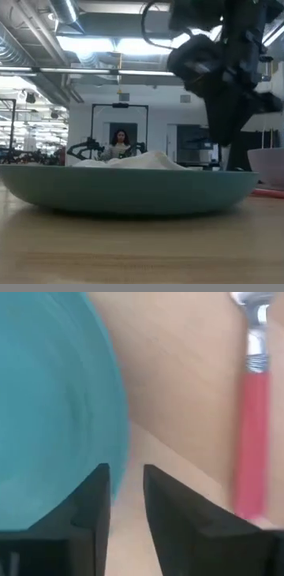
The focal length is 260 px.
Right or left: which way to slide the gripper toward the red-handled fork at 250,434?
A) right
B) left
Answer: A)
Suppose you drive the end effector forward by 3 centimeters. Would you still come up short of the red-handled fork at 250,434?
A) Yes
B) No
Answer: A)
